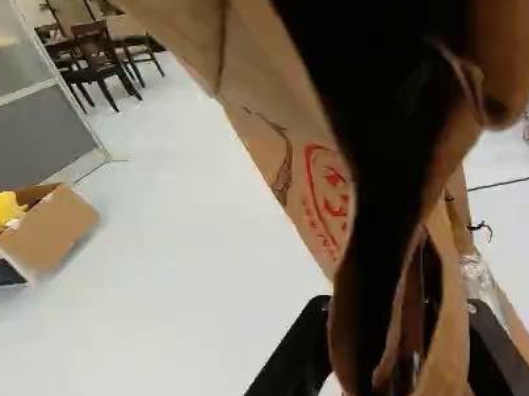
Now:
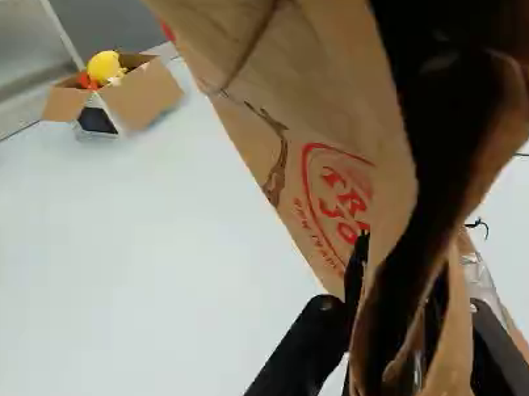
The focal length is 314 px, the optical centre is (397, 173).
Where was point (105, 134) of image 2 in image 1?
[11, 285]
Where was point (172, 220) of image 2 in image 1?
[105, 372]
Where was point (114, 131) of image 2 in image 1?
[22, 280]
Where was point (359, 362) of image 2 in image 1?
on the gripper
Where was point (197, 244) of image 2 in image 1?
[139, 394]
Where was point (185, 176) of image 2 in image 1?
[114, 311]
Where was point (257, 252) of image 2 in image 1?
[214, 382]
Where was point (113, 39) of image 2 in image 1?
[8, 178]
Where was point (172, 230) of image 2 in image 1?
[106, 384]
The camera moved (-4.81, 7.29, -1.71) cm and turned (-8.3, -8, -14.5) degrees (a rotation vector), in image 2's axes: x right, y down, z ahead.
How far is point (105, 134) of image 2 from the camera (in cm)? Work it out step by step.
In image 1: (11, 285)
Lens distortion: too large to triangulate
Depth: about 171.4 cm
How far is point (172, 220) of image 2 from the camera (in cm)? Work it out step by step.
In image 1: (105, 372)
Lens distortion: too large to triangulate
Depth: about 127.5 cm
